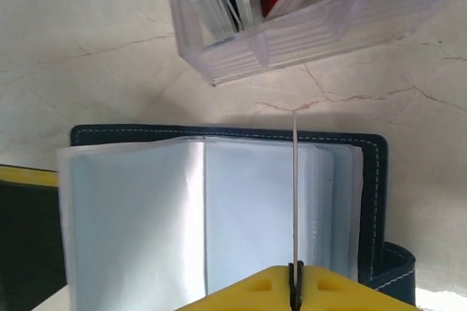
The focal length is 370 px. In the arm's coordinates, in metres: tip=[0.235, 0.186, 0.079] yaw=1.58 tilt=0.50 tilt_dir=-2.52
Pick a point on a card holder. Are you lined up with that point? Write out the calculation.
Card holder: pixel (385, 263)
Going straight down, the gripper lands at: (333, 233)
Offset right in the image ≈ 0.019 m
Offset up in the image ≈ -0.013 m
Image right, in the arm's axes = (cos(yaw), sin(yaw)) = (cos(1.58), sin(1.58)) = (-0.009, 1.000)
Image up, in the arm's axes = (-sin(yaw), cos(yaw)) = (-1.000, -0.009)
Move = offset right × image right + offset up × image up = 0.019 × (-0.009, 1.000) + (-0.013) × (-1.000, -0.009) = (0.013, 0.019) m
Target = tip + move = (0.235, 0.186) + (0.013, 0.019) = (0.248, 0.205) m
Distance to move = √(0.013² + 0.019²) = 0.023 m
Lined up (within 0.02 m)? 0.023 ≥ 0.02, so no
